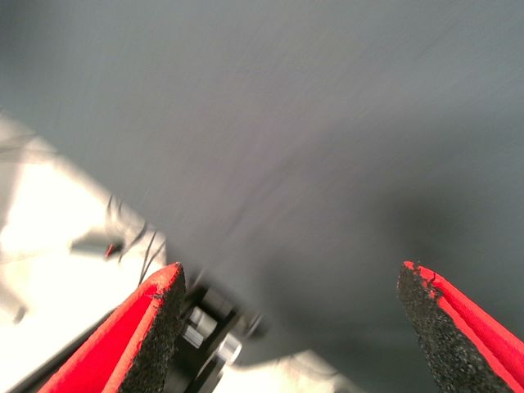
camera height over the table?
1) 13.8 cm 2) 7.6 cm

1)

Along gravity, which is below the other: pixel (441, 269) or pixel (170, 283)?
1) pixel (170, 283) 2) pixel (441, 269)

2)

